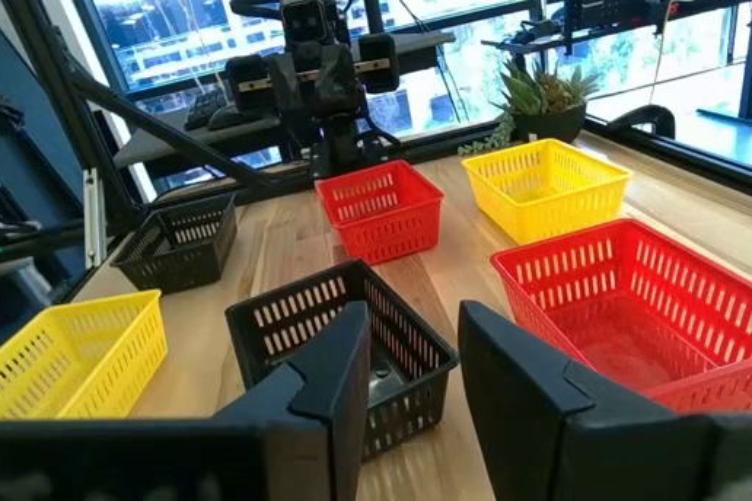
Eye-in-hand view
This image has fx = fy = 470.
Quick check: fingertips to the black basket near (274, 321), along the approach axis, how far?
About 8.3 in
Quick check: fingertips to the red basket near (624, 299), along the approach axis, how far?
About 8.5 in
Quick check: fingertips to the yellow basket near (75, 367), along the approach axis, how far?
About 9.3 in
Is the black basket near (274, 321) found on the right side of the jaws from the camera's view?
No
Which way should the end effector shift to line up with the yellow basket near (75, 367), left or right?
Left
Is it an upward or downward move in the gripper's image to point at the black basket near (274, 321)?
Down
